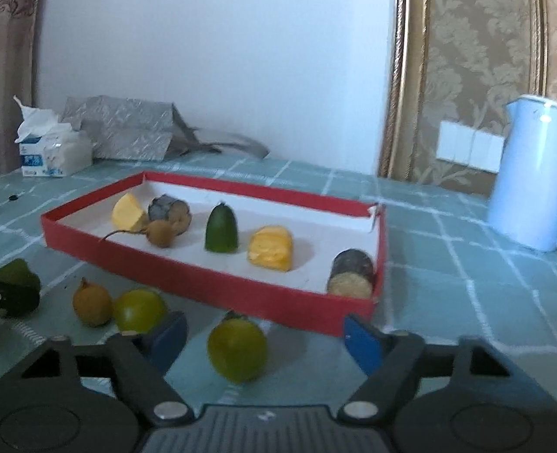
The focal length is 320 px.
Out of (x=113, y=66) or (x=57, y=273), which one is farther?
(x=113, y=66)

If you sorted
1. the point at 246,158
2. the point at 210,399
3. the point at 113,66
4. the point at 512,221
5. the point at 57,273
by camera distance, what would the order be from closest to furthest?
the point at 210,399 < the point at 57,273 < the point at 512,221 < the point at 246,158 < the point at 113,66

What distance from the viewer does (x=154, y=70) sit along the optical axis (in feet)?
2.744

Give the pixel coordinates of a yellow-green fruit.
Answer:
(237,354)

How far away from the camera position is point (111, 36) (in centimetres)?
81.6

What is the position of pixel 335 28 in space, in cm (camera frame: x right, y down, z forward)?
(14.8, -50.1, 70.4)

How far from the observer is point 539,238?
0.384 meters

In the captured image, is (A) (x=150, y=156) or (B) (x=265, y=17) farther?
(B) (x=265, y=17)

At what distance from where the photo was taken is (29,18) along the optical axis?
0.759 m

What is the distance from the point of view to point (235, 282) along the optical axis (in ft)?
0.689

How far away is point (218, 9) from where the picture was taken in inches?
29.04

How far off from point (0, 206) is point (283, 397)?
488 millimetres

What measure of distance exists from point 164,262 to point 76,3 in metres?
1.188

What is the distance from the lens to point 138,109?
570 millimetres

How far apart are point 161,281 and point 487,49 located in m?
0.805

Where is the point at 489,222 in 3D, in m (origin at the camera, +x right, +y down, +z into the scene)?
(0.353, -0.010, 0.459)

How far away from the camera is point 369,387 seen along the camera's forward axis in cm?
6.4

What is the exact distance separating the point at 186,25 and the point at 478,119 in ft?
2.632
